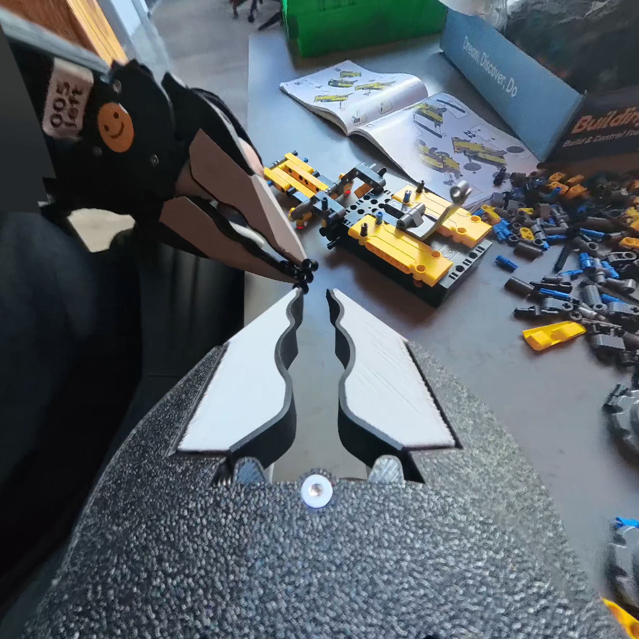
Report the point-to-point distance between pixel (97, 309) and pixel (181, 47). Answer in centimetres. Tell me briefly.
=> Pixel (97, 309) and pixel (181, 47) sit about 408.5 centimeters from each other.
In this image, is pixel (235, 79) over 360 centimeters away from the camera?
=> no
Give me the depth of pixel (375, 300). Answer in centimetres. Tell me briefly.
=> From where the picture was taken, pixel (375, 300) is about 20.5 centimeters away.
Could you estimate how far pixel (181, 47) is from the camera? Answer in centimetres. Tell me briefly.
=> The camera sees pixel (181, 47) at a depth of 284.6 centimeters.
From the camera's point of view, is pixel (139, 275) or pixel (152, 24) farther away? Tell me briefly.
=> Of pixel (152, 24) and pixel (139, 275), the one sitting further away is pixel (152, 24).
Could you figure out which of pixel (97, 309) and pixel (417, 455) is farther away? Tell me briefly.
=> From the camera's viewpoint, the farther of pixel (97, 309) and pixel (417, 455) is pixel (97, 309).
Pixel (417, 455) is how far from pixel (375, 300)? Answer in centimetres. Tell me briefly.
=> Pixel (375, 300) and pixel (417, 455) are 15.1 centimeters apart.
